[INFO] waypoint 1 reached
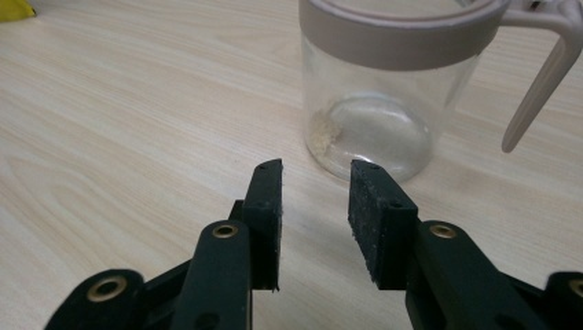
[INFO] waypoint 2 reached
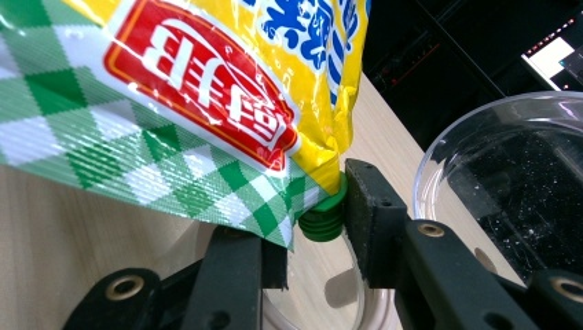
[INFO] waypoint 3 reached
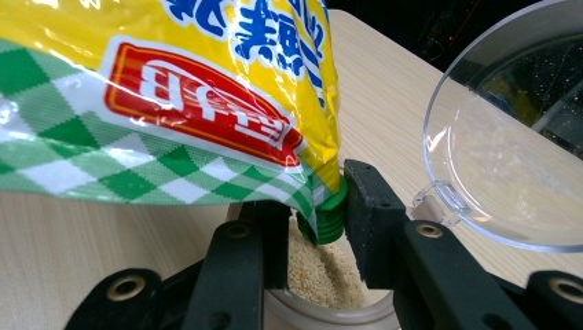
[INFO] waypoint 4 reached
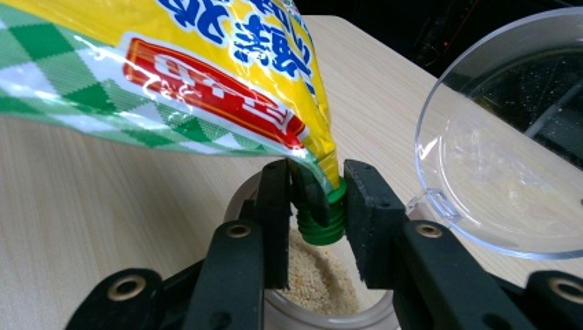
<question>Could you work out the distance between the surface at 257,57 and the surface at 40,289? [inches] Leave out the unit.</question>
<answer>7.3</answer>
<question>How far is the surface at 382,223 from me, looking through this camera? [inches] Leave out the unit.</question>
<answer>3.0</answer>
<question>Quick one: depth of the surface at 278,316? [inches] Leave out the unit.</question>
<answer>3.3</answer>
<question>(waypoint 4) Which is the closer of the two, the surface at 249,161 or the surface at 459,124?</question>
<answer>surface at 459,124</answer>
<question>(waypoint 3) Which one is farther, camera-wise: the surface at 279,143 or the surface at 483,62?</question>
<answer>surface at 483,62</answer>
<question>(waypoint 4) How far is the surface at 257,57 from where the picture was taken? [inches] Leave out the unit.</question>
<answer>2.6</answer>
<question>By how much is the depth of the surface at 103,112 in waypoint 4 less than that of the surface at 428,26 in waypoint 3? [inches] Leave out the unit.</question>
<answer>62.0</answer>
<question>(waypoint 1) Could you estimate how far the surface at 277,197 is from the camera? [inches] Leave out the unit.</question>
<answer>3.0</answer>
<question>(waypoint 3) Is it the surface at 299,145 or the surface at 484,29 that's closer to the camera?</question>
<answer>surface at 299,145</answer>
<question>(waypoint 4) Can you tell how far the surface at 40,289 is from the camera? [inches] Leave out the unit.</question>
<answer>6.4</answer>
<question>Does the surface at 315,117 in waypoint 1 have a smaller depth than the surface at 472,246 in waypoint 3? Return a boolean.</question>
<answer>true</answer>
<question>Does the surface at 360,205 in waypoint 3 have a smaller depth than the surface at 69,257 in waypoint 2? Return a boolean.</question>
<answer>true</answer>
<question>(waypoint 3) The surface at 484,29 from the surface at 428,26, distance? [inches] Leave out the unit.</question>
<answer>12.1</answer>
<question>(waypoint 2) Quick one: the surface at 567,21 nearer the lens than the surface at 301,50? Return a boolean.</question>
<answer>false</answer>
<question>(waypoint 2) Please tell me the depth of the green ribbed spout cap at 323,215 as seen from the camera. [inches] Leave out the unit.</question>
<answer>3.6</answer>
